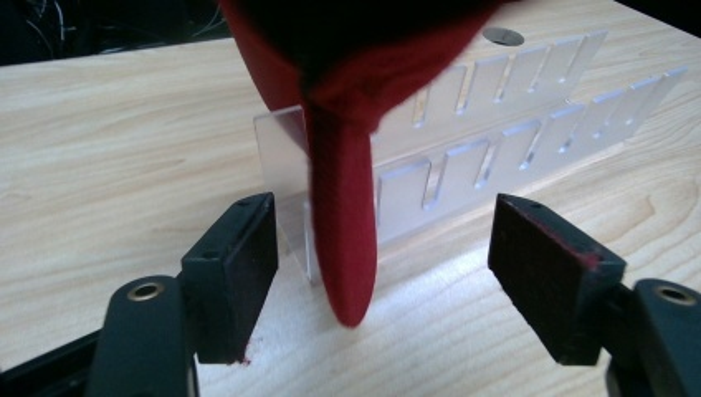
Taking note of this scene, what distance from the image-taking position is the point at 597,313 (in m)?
0.071

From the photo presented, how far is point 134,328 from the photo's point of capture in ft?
0.187

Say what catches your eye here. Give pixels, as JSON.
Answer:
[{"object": "brass-coloured screw", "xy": [146, 291]}]
